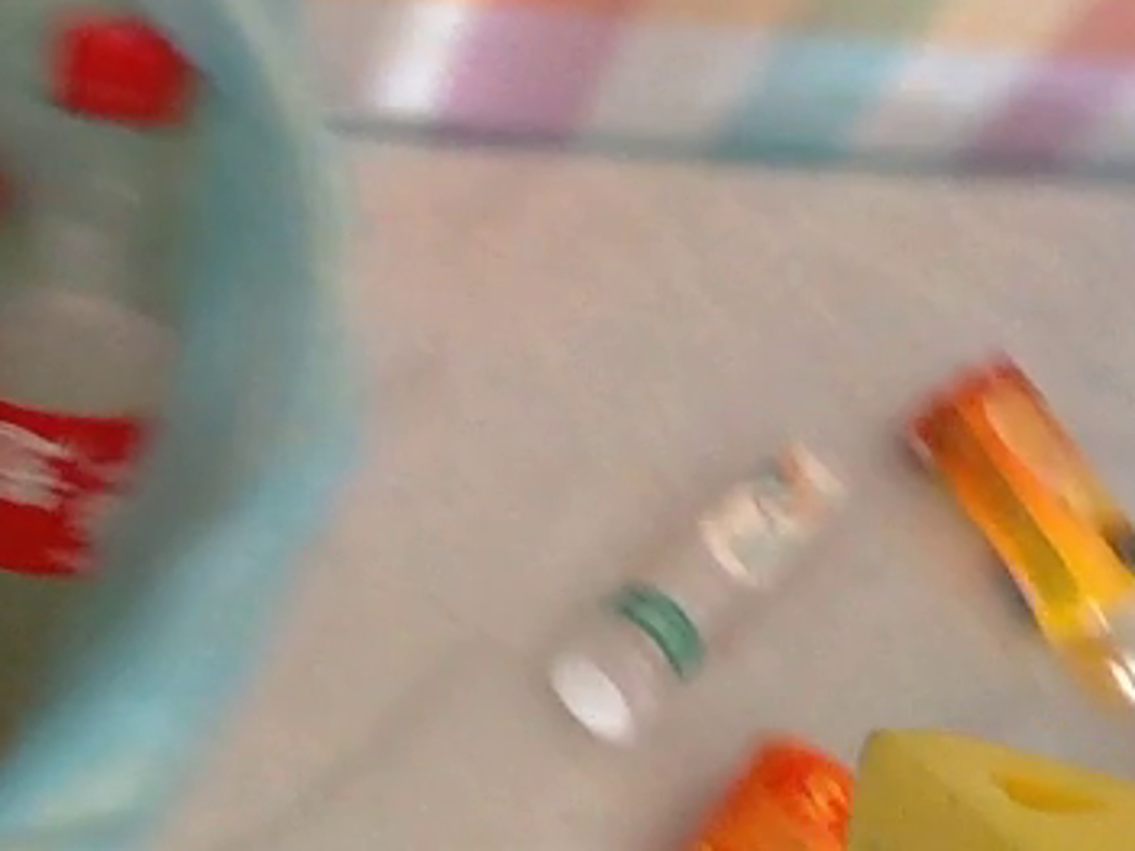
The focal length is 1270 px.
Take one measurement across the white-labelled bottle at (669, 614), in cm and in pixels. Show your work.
Real size ≈ 15.3 cm
Edges: (573, 717), (816, 460)
Size in the image = sqrt((816 - 573)^2 + (717 - 460)^2) = 354 px
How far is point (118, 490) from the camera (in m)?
0.284
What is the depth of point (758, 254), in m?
0.698
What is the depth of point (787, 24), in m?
0.683
